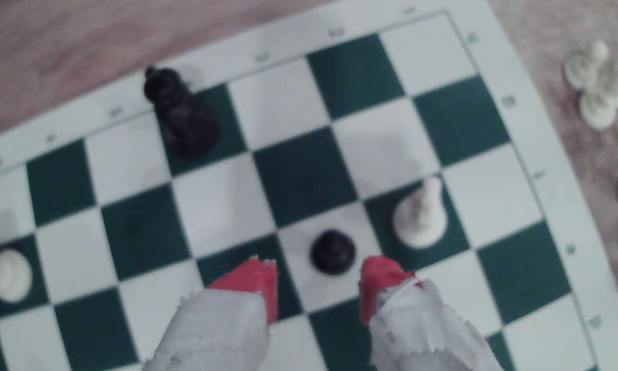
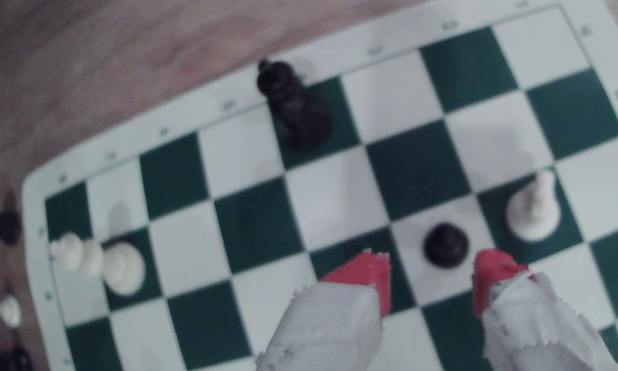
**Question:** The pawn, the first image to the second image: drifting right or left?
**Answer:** right

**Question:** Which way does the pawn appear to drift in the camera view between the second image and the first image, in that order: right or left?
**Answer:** left

